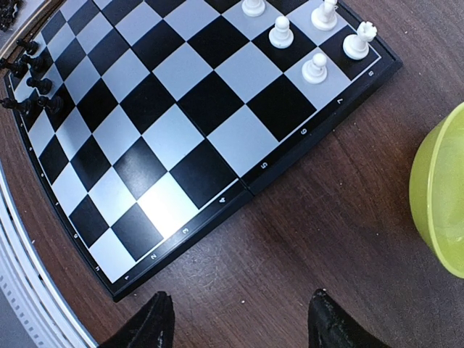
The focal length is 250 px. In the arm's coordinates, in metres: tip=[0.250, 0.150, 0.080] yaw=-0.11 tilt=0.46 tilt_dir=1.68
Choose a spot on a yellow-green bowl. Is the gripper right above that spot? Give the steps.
Yellow-green bowl: pixel (446, 195)
Spot straight below the gripper: (251, 255)
Gap right in the picture ≈ 0.154 m
Gap up in the picture ≈ 0.035 m
Picture right, in the arm's axes = (cos(yaw), sin(yaw)) = (cos(-0.11), sin(-0.11)) = (0.994, -0.110)
Picture up, in the arm's axes = (-sin(yaw), cos(yaw)) = (0.110, 0.994)
Move = gap right × picture right + gap up × picture up = 0.154 × (0.994, -0.110) + 0.035 × (0.110, 0.994) = (0.157, 0.018) m
New position = tip + move = (0.250, 0.150) + (0.157, 0.018) = (0.407, 0.168) m
Distance to move = √(0.157² + 0.018²) = 0.158 m
Lined up (within 0.02 m)? 0.158 ≥ 0.02, so no
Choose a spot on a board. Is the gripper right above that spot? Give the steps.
Board: pixel (187, 112)
Spot straight below the gripper: (251, 255)
Gap right in the picture ≈ -0.037 m
Gap up in the picture ≈ 0.096 m
Picture right, in the arm's axes = (cos(yaw), sin(yaw)) = (cos(-0.11), sin(-0.11)) = (0.994, -0.110)
Picture up, in the arm's axes = (-sin(yaw), cos(yaw)) = (0.110, 0.994)
Move = gap right × picture right + gap up × picture up = -0.037 × (0.994, -0.110) + 0.096 × (0.110, 0.994) = (-0.026, 0.099) m
New position = tip + move = (0.250, 0.150) + (-0.026, 0.099) = (0.224, 0.249) m
Distance to move = √((-0.026)² + 0.099²) = 0.102 m
Lined up (within 0.02 m)? 0.102 ≥ 0.02, so no
